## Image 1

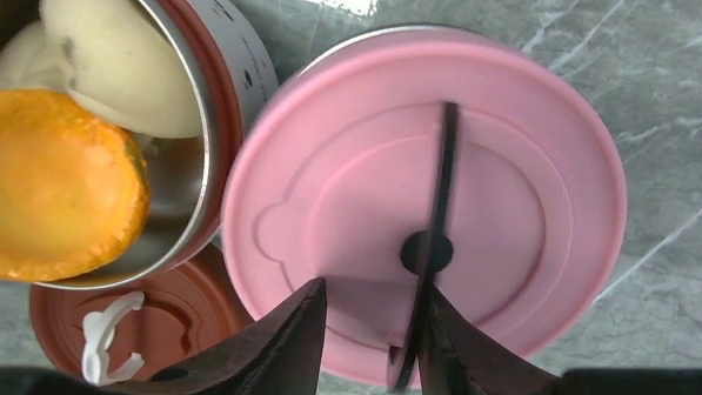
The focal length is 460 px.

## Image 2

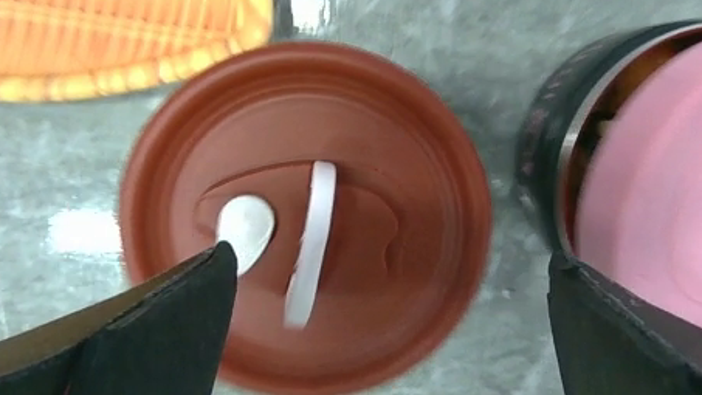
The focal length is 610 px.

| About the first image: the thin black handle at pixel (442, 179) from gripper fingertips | 2 inches. |
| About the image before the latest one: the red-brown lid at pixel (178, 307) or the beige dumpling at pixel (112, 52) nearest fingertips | The beige dumpling. |
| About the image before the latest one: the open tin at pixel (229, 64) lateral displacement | Left: 2 inches. |
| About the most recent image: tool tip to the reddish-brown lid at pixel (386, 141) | 2 inches. |
